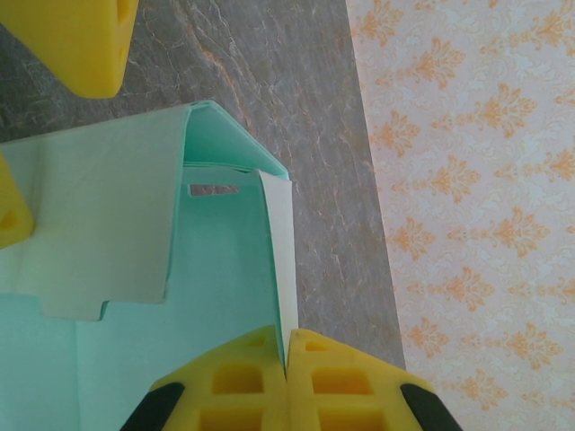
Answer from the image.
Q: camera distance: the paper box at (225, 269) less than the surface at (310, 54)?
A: yes
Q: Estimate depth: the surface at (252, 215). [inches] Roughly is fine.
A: around 4 inches
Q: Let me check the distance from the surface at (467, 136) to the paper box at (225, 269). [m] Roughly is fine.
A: around 0.40 meters
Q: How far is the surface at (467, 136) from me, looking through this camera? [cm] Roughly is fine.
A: around 42 centimeters
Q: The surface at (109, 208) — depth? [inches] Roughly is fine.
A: around 3 inches
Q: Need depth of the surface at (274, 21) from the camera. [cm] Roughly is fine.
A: around 31 centimeters
